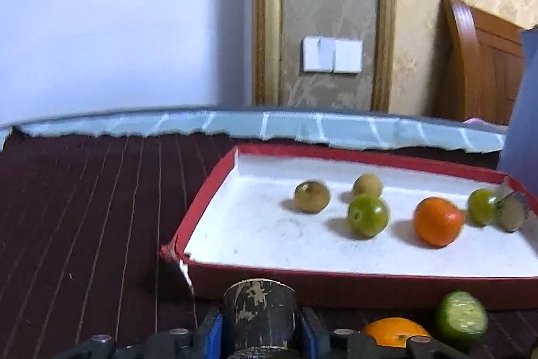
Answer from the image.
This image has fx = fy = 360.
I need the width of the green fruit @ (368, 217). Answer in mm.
I'd say 33 millimeters.
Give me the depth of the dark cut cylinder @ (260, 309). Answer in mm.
The depth is 135 millimeters.
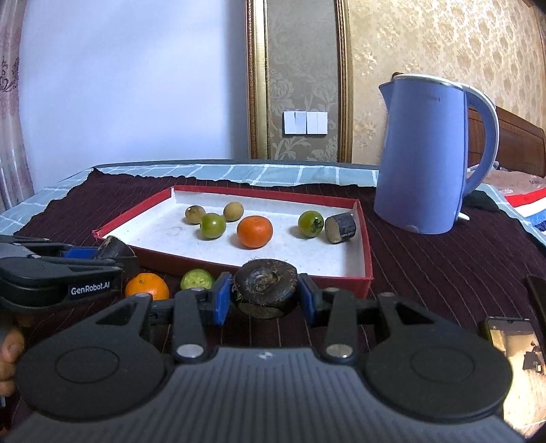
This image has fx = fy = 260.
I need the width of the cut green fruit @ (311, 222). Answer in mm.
I'd say 34 millimeters.
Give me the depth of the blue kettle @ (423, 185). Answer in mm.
The depth is 308 millimeters.
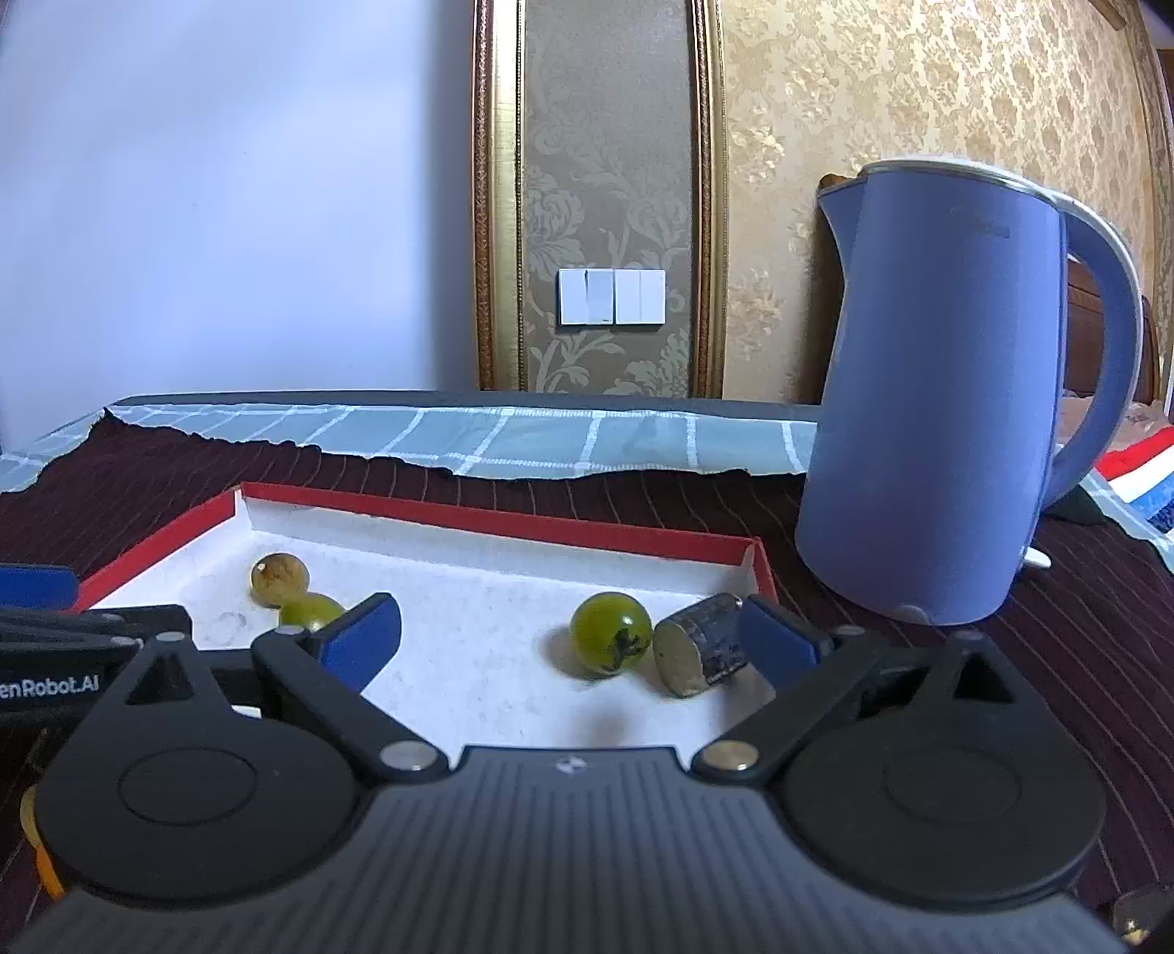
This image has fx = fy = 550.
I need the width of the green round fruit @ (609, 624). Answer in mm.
I'd say 31 millimeters.
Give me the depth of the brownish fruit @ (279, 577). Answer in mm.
The depth is 240 millimeters.
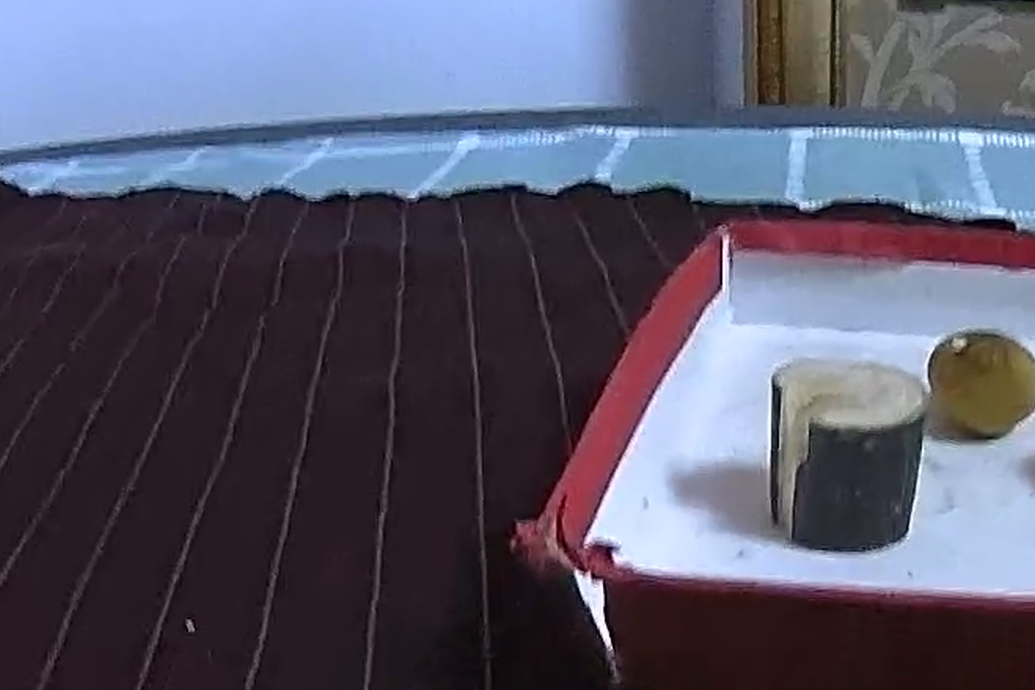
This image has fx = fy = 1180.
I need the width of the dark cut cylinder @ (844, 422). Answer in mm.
I'd say 32 millimeters.
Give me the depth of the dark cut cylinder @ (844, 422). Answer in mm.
The depth is 247 millimeters.
